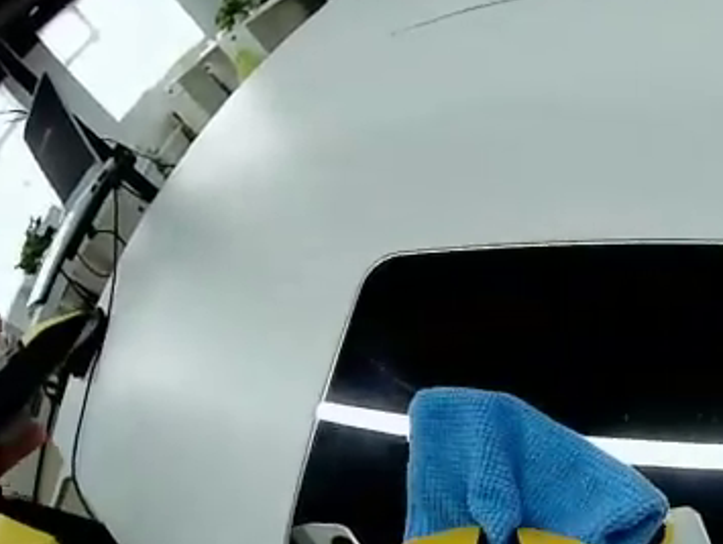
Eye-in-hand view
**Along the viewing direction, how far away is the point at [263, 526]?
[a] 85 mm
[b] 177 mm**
b

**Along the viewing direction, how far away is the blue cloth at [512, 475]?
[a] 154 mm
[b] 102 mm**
b

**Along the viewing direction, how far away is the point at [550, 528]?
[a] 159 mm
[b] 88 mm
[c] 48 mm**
b

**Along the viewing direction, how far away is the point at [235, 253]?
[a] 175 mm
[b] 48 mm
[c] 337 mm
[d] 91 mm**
c

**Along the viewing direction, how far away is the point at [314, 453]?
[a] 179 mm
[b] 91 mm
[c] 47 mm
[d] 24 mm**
a

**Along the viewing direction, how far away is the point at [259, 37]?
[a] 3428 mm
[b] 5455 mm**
a

